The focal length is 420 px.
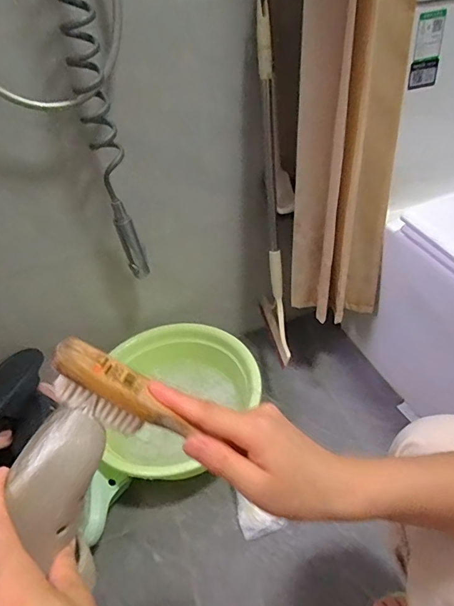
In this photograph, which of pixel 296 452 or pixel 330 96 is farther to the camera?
pixel 330 96

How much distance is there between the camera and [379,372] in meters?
0.989

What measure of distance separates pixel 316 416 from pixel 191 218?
525 millimetres

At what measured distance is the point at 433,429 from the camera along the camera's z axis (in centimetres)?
43.2

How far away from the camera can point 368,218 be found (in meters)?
0.783

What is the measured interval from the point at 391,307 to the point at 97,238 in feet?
2.048

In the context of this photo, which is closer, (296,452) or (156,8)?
(296,452)

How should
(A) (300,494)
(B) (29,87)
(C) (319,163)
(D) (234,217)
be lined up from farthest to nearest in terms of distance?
(D) (234,217) > (C) (319,163) > (B) (29,87) > (A) (300,494)

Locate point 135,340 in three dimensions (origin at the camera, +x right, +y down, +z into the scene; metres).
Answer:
(-0.206, 0.085, 0.963)

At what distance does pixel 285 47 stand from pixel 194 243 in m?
0.442

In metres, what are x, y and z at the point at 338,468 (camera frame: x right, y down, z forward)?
(0.082, 0.122, 0.316)

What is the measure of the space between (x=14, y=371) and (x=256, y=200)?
0.593m

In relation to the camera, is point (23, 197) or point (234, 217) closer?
point (23, 197)

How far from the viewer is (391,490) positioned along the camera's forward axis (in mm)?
312

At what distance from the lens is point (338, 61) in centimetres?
61.9

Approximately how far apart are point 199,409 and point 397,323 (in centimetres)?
68.6

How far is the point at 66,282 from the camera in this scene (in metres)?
0.922

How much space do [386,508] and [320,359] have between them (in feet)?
2.441

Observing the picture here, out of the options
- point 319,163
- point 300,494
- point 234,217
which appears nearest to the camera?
point 300,494

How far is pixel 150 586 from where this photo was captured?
73.4 centimetres

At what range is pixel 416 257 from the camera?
28.69 inches

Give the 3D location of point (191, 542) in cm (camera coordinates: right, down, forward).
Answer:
(-6.3, 42.2, 76.1)

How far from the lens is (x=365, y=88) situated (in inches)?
24.87
